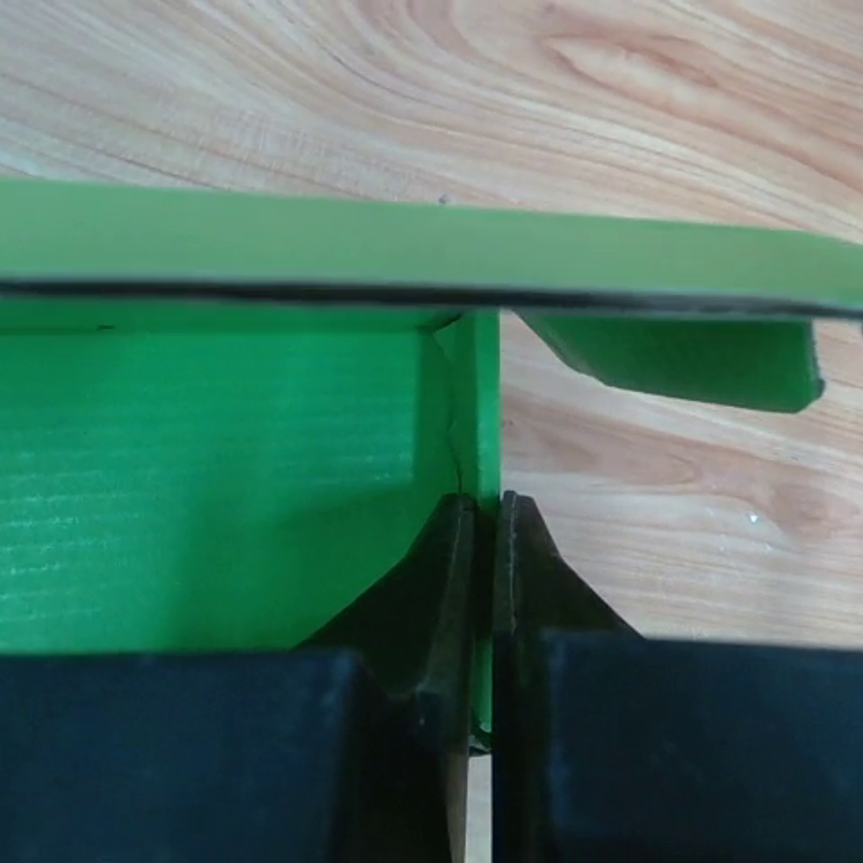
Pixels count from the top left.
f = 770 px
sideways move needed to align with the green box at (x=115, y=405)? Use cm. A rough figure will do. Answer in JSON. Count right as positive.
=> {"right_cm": -6}
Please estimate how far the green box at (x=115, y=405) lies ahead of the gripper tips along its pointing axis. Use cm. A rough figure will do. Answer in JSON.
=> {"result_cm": 1}
